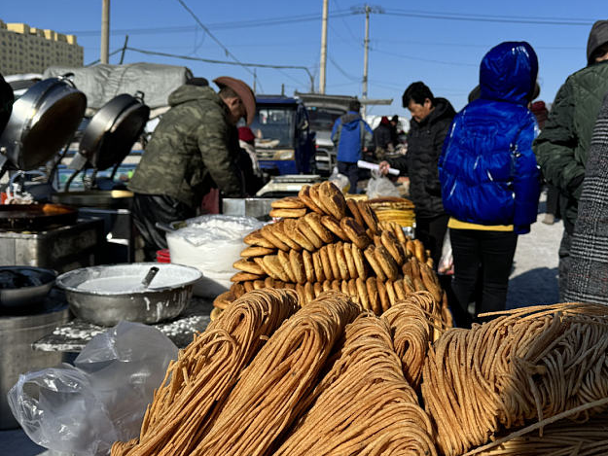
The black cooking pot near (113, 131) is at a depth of 10 ft.
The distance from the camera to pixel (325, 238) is 5 ft.
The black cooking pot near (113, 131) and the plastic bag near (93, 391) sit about 6 ft from each other.
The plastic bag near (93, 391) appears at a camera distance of 4 ft.
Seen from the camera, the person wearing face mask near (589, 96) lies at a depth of 6 ft.
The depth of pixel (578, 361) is 3 ft.
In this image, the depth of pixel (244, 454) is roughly 3 ft.
